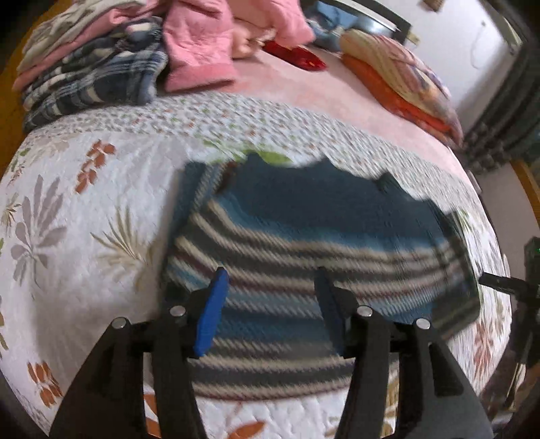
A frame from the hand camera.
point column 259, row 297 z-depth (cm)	18.1
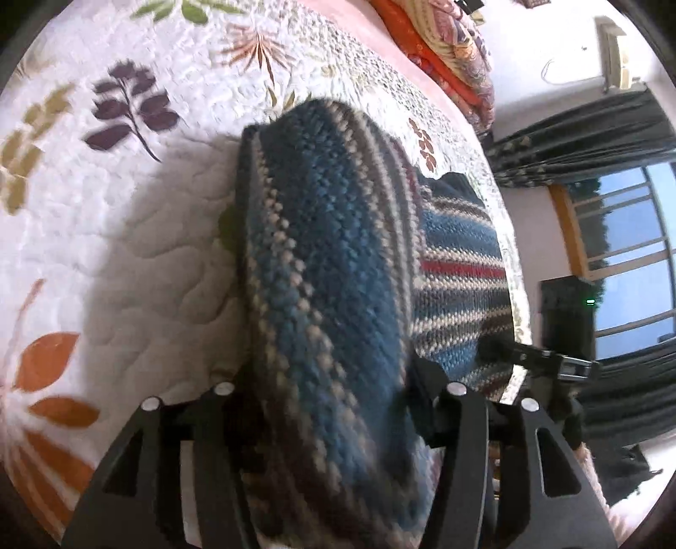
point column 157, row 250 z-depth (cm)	9.1
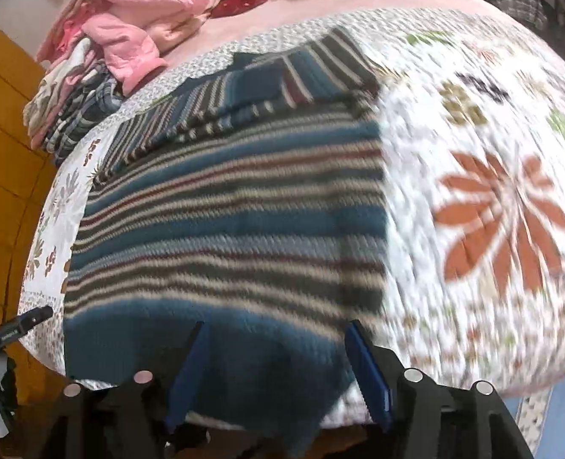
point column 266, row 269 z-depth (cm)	22.8
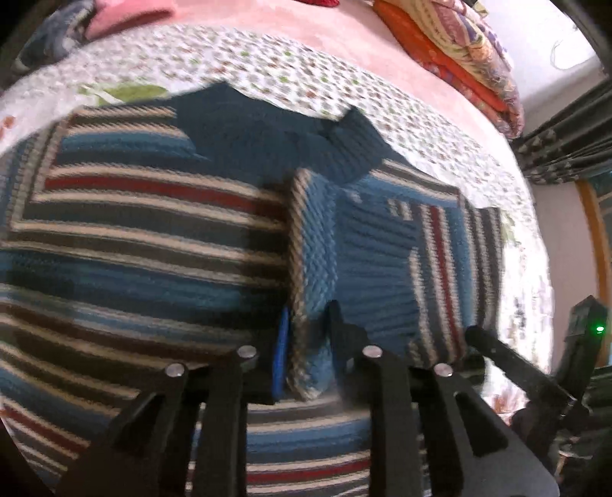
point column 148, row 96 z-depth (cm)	14.5
